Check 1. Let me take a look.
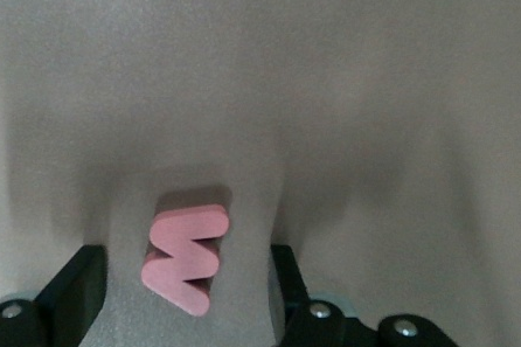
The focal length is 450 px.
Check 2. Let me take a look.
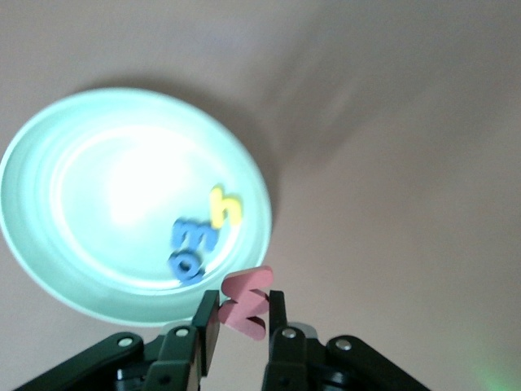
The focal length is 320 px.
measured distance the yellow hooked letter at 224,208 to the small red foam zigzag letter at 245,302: 11.7 cm
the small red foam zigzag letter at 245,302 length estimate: 3.1 cm
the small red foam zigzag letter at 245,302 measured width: 1.9 cm
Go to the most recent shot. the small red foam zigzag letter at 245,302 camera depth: 14.9 cm
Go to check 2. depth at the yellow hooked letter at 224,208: 25.6 cm
